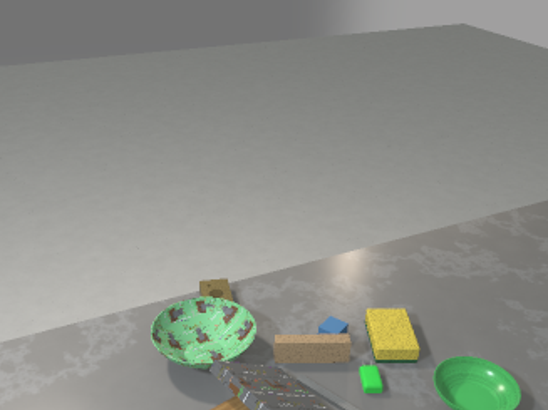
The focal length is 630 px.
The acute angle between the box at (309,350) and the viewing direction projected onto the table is 86°.
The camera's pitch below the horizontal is 28°.
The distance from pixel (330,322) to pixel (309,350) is 0.090 m.
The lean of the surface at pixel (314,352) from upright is 1°.
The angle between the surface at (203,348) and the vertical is 89°.
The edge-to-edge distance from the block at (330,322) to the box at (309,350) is 0.021 m.
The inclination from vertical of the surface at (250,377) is 56°.
